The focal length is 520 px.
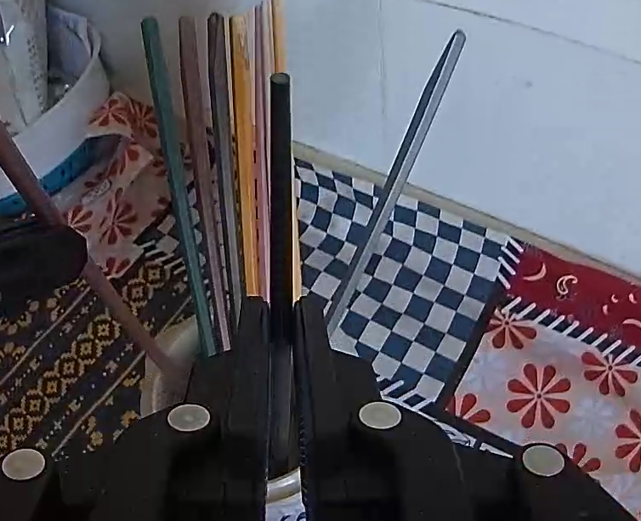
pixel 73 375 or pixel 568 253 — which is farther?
pixel 73 375

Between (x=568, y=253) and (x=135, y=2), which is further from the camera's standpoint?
(x=135, y=2)

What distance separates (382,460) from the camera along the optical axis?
76mm

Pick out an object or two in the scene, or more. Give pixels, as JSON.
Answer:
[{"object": "black chopstick", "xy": [280, 168]}, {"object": "brown chopstick", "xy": [24, 168]}, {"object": "cup", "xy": [161, 382]}]

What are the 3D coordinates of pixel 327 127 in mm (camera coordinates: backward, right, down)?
(-326, 5, -84)

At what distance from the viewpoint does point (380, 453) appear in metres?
0.077

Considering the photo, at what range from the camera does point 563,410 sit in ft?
0.895

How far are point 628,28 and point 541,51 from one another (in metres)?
0.044

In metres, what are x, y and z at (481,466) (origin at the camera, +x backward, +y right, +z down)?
(-0.075, 0.025, 0.033)

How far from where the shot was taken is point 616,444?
25.5cm

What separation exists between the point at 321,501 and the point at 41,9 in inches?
14.35

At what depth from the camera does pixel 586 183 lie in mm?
243

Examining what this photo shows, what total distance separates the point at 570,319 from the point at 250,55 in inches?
9.36

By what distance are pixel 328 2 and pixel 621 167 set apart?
17.1 cm

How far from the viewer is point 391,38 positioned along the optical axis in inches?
9.65

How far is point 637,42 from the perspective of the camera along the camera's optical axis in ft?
0.566

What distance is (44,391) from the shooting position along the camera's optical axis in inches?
12.17

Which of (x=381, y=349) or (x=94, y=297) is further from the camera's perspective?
(x=94, y=297)
